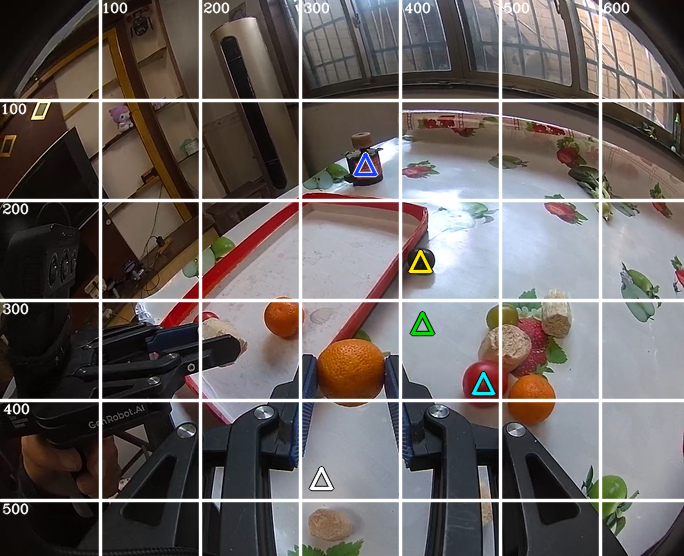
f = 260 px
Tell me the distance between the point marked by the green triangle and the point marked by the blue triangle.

Best guess: 12.2 in.

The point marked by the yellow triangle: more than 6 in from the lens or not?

Yes.

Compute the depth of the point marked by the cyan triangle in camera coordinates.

Roughly 5.9 in.

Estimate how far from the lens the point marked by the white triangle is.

5.9 in or so.

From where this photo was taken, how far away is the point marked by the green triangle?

About 8.7 in.

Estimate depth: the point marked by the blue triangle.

It's roughly 16.0 in from the lens.

